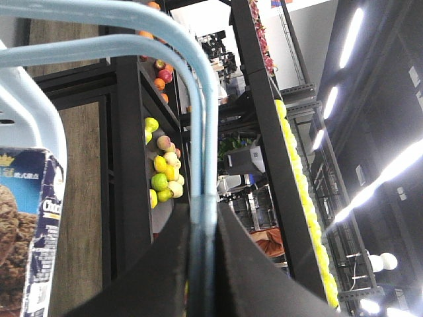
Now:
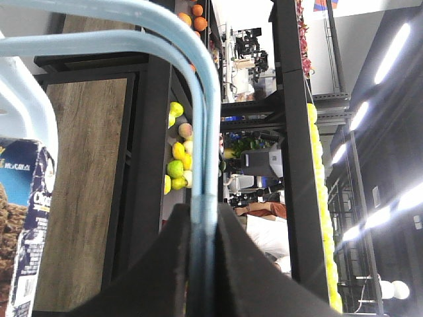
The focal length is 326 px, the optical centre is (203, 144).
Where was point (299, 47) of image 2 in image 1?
[259, 47]
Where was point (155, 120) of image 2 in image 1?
[132, 138]
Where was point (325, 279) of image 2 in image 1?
[316, 262]
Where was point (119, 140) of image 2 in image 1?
[100, 162]
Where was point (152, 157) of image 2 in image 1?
[134, 174]
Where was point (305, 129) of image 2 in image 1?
[276, 125]
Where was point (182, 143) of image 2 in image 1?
[163, 156]
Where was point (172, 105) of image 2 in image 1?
[146, 121]
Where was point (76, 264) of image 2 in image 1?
[76, 290]
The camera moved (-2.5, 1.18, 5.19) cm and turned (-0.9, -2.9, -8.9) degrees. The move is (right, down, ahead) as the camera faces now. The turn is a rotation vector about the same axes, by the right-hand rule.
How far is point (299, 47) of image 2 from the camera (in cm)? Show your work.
Same point in image 1: (259, 47)
Lens distortion: small
Corrected for the turn = (259, 47) rotated by (0.9, 2.9, 8.9) degrees = (291, 52)
Disparity in x = 291 − 299 = -8 px, too small to triangulate
Estimated depth ≈ 169.4 cm
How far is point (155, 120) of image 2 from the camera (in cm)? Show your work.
Same point in image 1: (132, 138)
Lens distortion: small
Corrected for the turn = (132, 138) rotated by (0.9, 2.9, 8.9) degrees = (151, 123)
Disparity in x = 151 − 155 = -4 px, too small to triangulate
Estimated depth ≈ 132.5 cm
